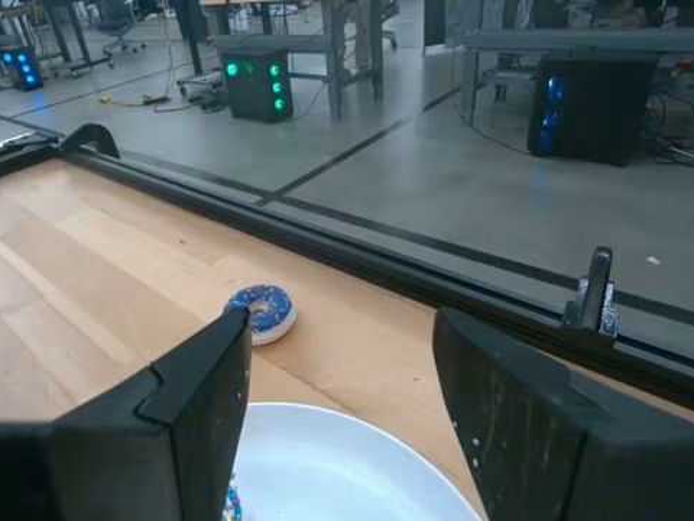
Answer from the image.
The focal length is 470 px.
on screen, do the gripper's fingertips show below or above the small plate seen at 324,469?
above

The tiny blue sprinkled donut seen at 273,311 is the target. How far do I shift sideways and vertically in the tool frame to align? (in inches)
1.0 to the left, 3.3 down

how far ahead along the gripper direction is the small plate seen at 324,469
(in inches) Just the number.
2.6

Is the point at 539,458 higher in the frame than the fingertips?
no

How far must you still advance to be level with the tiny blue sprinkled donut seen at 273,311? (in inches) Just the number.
7.1

